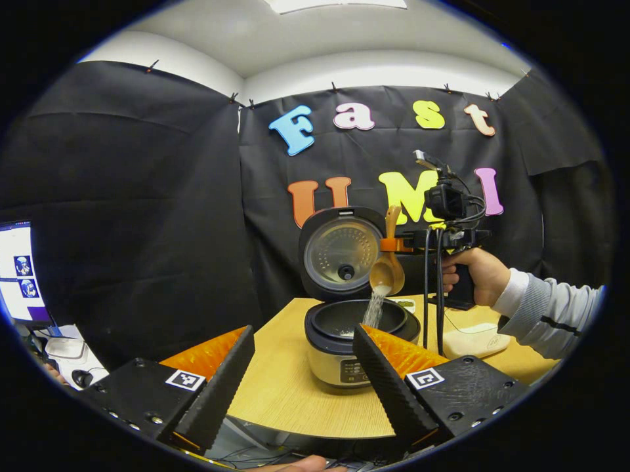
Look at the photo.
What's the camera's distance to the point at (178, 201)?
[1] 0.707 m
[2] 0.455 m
[1] 0.707 m
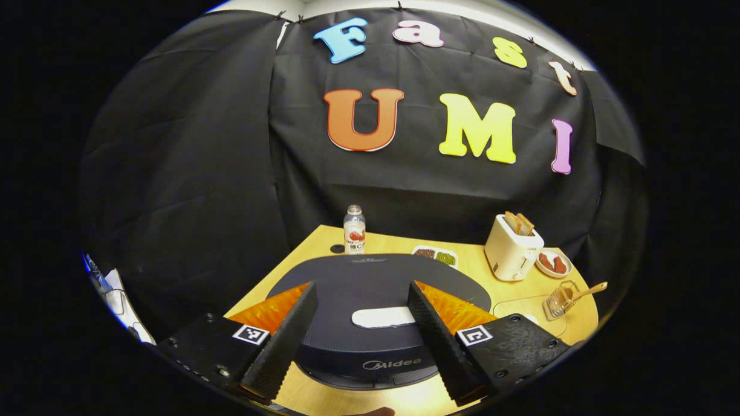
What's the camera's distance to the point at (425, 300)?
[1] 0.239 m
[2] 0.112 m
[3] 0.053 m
[2] 0.112 m
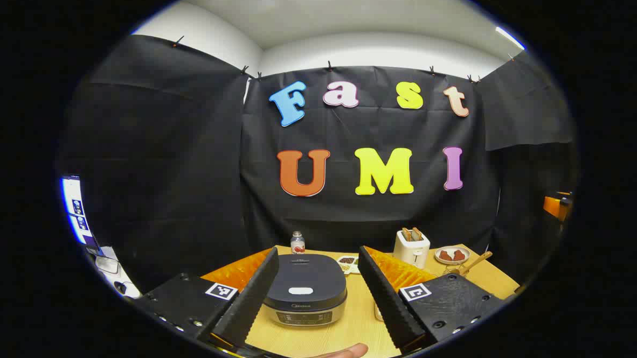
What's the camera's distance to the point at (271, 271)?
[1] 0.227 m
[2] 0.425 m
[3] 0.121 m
[3] 0.121 m
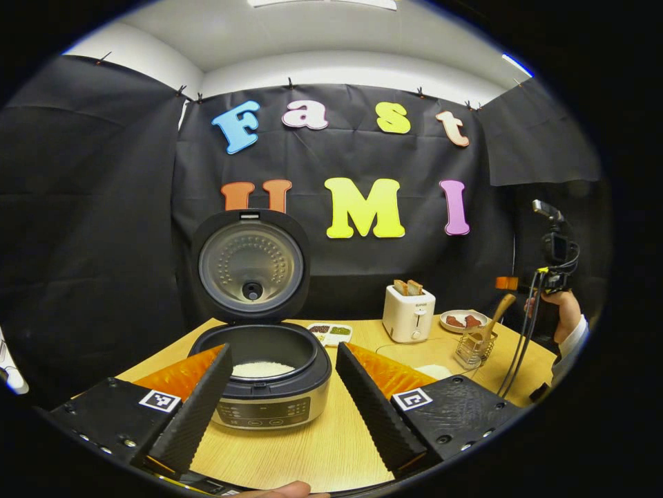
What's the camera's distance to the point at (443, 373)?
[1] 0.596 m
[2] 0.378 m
[2] 0.378 m
